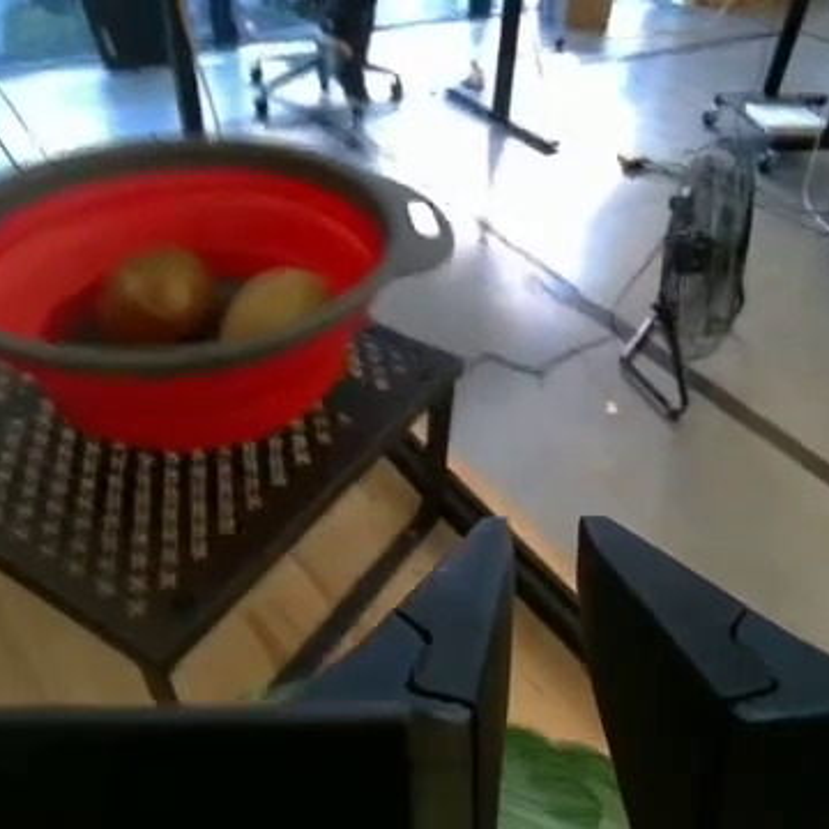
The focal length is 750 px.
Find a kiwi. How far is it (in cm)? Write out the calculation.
Location: (282, 295)
Endpoints: (222, 321), (323, 281)
Size in the image = sqrt((323 - 222)^2 + (321 - 281)^2) = 109 px
True size: about 5.1 cm
Distance from the camera = focal length * true size / size in the image = 750 * 5.1 / 109 = 35.1 cm
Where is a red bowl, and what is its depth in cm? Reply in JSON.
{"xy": [17, 249], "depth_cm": 34.8}
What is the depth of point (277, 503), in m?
0.320
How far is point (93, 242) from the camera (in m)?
0.379
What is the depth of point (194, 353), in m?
0.260
